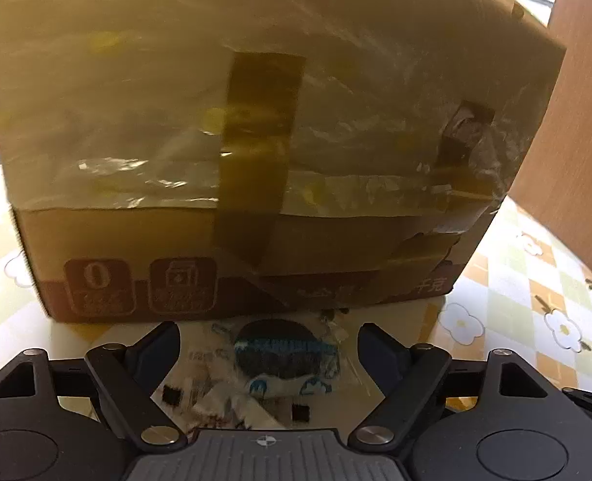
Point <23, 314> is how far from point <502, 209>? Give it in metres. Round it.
0.50 m
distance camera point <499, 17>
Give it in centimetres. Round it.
12 cm
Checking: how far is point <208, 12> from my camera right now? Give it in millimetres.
93 mm
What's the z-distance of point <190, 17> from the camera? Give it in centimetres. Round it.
9 cm
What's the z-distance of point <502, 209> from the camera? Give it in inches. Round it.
16 in
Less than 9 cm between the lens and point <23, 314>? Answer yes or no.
no
